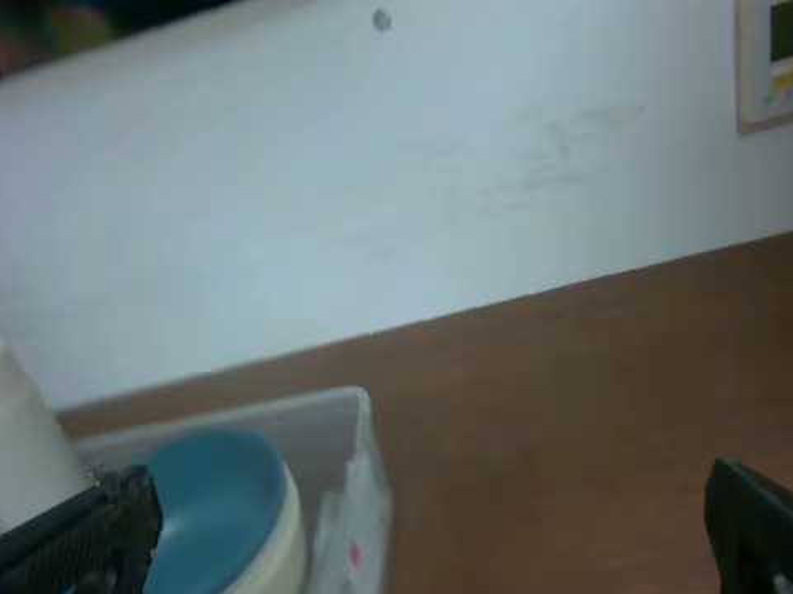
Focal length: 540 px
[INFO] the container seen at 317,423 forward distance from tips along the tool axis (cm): 24.2
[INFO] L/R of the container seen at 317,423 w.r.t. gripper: left
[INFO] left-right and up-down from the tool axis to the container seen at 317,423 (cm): left by 7.4, then down by 17.3
